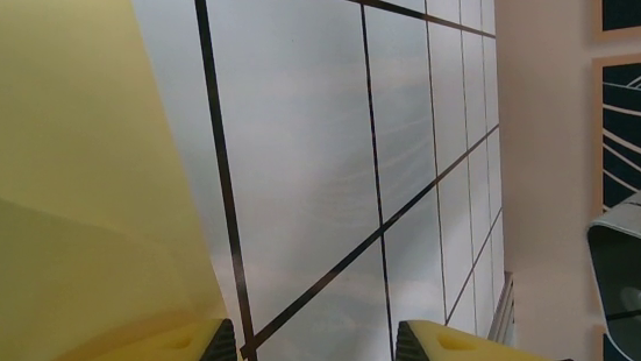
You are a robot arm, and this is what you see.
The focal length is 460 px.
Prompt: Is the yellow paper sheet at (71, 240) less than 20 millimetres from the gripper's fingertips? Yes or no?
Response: no

